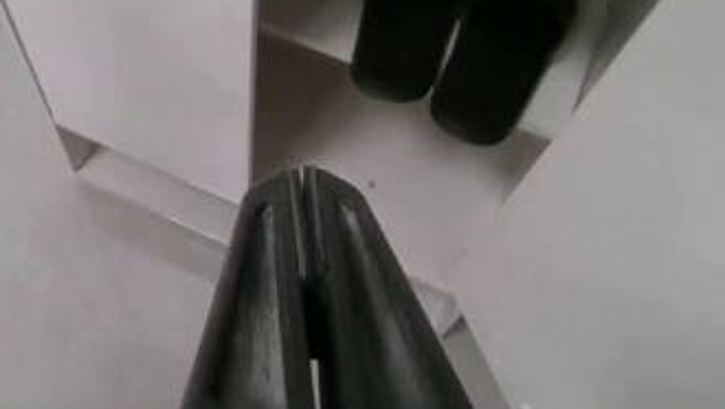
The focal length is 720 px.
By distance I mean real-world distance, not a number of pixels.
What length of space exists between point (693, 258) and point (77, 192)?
778 millimetres

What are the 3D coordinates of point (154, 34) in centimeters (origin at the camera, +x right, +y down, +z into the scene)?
(-18.6, -15.2, 62.8)

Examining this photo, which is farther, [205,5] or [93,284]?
[93,284]

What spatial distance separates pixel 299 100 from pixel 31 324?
462 mm

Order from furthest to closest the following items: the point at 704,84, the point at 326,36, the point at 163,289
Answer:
the point at 163,289 → the point at 326,36 → the point at 704,84

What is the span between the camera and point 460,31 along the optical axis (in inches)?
26.57

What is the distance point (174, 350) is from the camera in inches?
36.05

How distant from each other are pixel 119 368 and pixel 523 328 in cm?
50.4

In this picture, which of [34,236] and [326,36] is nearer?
[326,36]

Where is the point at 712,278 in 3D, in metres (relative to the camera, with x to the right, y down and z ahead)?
(0.225, 0.049, 0.510)

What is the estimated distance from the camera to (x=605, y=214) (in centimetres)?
57.6

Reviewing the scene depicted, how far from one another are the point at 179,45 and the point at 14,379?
52.8 centimetres

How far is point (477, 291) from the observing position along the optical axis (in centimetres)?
81.0

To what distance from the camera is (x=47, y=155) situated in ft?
3.273

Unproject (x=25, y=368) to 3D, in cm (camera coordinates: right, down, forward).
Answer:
(-44.1, 21.4, 88.2)

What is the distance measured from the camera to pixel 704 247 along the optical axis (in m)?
0.506

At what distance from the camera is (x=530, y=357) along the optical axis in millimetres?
760

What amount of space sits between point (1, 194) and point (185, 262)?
0.288 metres

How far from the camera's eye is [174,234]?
976mm

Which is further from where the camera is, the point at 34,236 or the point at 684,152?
the point at 34,236

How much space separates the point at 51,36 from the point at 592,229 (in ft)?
1.734

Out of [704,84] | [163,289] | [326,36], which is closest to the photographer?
[704,84]

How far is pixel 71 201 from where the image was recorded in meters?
0.973
